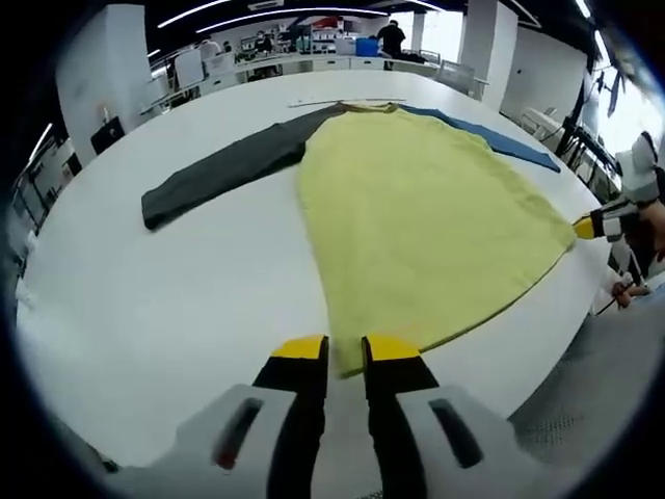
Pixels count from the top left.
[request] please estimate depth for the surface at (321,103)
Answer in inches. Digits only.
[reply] 16.2
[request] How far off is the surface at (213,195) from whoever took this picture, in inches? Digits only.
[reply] 8.5
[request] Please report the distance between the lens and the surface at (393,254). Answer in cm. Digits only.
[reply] 16.8
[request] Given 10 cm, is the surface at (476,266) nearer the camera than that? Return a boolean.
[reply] false
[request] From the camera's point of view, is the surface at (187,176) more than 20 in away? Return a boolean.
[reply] false
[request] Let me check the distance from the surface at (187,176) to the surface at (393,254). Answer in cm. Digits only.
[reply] 28.7
